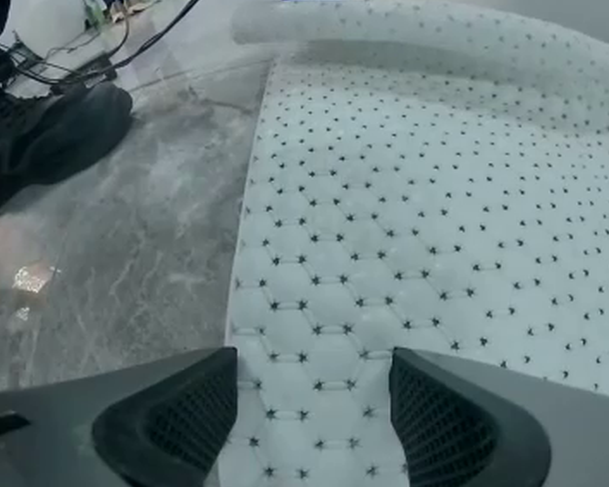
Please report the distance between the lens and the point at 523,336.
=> Roughly 0.097 m
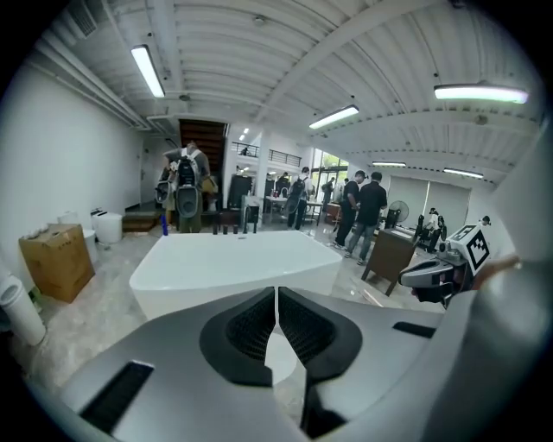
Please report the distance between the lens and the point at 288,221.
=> Roughly 3.432 m
